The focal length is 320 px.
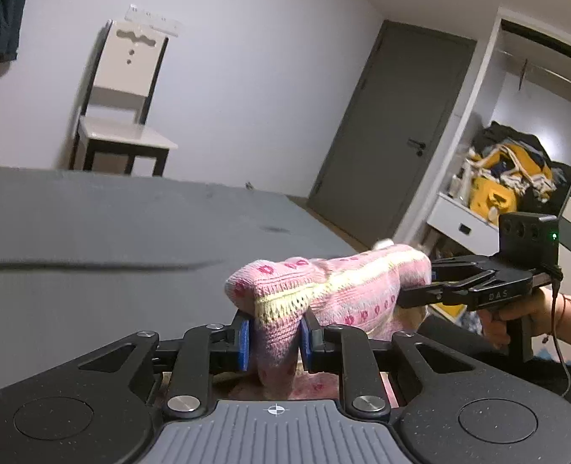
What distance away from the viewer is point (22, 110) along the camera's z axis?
1.074 metres

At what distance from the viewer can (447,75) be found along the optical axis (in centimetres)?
228.7

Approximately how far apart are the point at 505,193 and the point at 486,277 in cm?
183.1

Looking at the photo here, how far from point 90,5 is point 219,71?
0.914 metres

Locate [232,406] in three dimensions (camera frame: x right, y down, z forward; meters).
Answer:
(-0.011, 0.039, 0.063)

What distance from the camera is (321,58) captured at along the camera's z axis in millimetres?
2269

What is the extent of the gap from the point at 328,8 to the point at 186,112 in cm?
142.4

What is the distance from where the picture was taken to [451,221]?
1833mm

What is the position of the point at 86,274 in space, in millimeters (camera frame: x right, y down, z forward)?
(-233, 49, 320)

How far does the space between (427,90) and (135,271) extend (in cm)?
281.0

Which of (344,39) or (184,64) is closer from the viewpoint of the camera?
(184,64)

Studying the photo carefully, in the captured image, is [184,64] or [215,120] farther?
[215,120]

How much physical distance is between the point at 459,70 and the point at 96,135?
8.979ft

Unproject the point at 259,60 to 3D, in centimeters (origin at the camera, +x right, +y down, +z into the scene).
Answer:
(-16.8, -115.3, 191.7)

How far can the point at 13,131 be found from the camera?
1.088 metres

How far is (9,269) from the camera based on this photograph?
256mm

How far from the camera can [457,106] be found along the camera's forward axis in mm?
2252

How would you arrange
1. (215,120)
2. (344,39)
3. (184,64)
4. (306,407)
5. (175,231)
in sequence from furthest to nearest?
(344,39)
(215,120)
(184,64)
(175,231)
(306,407)

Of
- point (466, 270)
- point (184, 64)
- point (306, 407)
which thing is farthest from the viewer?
point (184, 64)

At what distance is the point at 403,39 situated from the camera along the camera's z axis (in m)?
2.483

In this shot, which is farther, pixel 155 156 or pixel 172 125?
pixel 172 125

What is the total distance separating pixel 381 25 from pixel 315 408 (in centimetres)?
334.2

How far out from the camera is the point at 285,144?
2.497m
